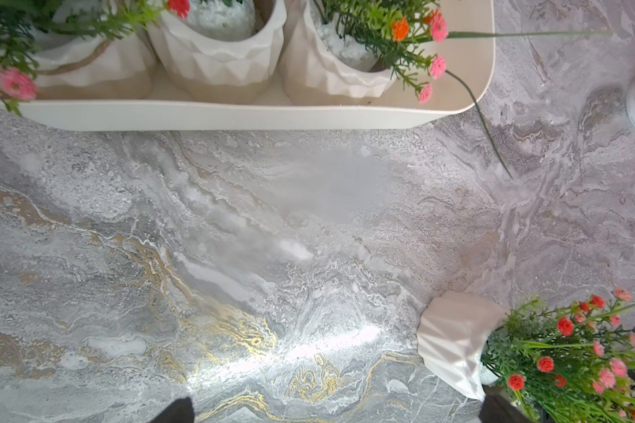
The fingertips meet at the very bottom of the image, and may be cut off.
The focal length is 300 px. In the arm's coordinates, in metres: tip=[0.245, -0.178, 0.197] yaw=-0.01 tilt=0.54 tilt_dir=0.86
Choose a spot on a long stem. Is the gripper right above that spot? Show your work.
Long stem: at (505, 170)
Going straight down, the gripper lands at: (264, 290)
Offset right in the image ~ 0.287 m
Offset up in the image ~ 0.115 m
Image right, in the arm's axes = (cos(yaw), sin(yaw)) = (cos(-0.01), sin(-0.01)) = (1.000, -0.010)
Image up, in the arm's axes = (-sin(yaw), cos(yaw)) = (0.010, 1.000)
Move = offset right * image right + offset up * image up = 0.287 * (1.000, -0.010) + 0.115 * (0.010, 1.000) = (0.288, 0.112) m
New position = tip + move = (0.245, -0.178) + (0.288, 0.112) = (0.533, -0.066) m
Distance to move = sqrt(0.288**2 + 0.112**2) = 0.309 m
Lined up (within 0.02 m)? 0.309 >= 0.02, so no
